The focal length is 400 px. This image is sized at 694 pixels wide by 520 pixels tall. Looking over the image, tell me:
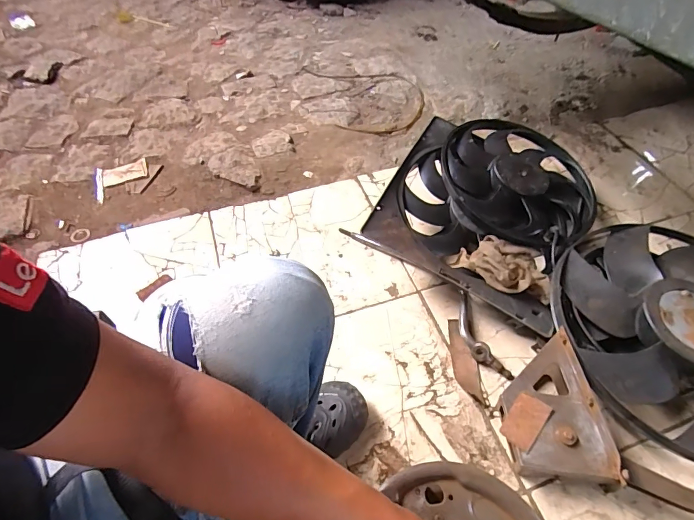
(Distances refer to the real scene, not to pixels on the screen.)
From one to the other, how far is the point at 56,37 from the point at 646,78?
1904 mm

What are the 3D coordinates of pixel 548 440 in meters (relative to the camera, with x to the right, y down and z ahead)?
(0.311, 0.278, 0.609)

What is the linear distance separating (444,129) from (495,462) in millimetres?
721

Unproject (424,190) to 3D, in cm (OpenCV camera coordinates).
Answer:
(20.1, -18.0, 102.7)

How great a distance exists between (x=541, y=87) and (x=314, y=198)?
81.6 cm

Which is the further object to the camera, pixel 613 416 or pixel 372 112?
pixel 372 112

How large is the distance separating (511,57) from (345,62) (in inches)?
22.59

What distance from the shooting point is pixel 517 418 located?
63.5 centimetres

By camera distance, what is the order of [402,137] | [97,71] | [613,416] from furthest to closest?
[97,71]
[402,137]
[613,416]

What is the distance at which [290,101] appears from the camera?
4.043 ft

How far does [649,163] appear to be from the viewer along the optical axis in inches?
40.63

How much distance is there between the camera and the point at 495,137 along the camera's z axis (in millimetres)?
968

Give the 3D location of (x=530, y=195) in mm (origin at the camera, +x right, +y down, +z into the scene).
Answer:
(403, -142, 867)

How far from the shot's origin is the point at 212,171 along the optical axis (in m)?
1.029

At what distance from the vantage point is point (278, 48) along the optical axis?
55.90 inches

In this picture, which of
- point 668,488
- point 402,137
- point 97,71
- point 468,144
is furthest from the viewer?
point 97,71

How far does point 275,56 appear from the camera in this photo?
4.559 feet

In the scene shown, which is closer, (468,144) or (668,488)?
(668,488)

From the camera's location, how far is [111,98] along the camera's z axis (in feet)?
3.844

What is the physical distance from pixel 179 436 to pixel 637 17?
67.6 cm

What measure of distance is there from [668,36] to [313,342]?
0.557m

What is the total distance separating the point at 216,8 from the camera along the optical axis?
1.565 metres

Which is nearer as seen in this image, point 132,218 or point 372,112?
point 132,218
